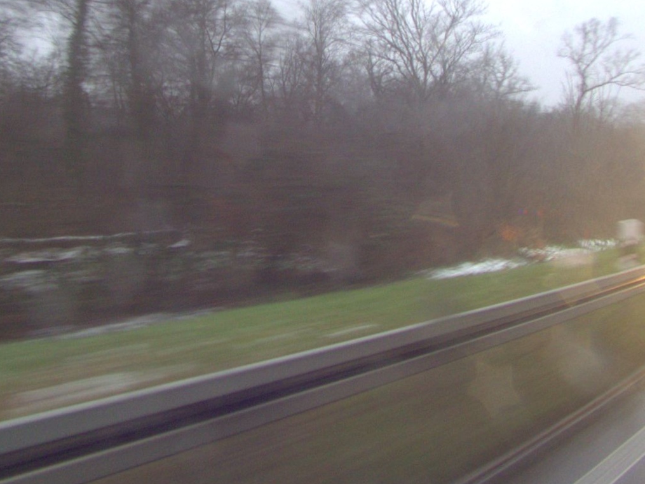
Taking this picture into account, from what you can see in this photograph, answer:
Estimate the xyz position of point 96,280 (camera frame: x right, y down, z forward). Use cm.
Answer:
(-372, 62, 1016)

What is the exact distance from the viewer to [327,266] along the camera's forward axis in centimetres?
1362

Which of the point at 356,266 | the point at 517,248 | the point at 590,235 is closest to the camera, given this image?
the point at 356,266

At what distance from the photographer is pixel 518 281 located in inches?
380

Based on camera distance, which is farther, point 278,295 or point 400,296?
point 278,295

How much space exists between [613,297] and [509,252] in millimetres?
14520

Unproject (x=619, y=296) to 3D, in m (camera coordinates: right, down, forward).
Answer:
(3.35, 0.57, 7.58)

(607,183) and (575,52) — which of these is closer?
(607,183)

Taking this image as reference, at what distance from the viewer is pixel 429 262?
55.8 ft

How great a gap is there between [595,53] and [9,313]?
215ft

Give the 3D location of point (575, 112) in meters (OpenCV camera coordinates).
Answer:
(15.47, -7.67, 40.04)

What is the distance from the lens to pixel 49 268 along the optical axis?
10.2m

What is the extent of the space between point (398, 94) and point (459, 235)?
72.9 feet

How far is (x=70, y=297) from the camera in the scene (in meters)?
9.85

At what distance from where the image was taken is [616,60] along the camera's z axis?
198 feet

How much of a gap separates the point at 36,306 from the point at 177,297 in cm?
229

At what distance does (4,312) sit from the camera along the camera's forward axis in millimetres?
9679

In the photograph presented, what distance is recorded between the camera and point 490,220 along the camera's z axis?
788 inches

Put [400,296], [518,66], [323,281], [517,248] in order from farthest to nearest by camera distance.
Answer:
[518,66] → [517,248] → [323,281] → [400,296]

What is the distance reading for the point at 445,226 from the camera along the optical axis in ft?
64.2

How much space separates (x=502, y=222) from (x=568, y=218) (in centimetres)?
665

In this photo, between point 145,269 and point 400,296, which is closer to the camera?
point 400,296

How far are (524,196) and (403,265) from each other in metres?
12.2
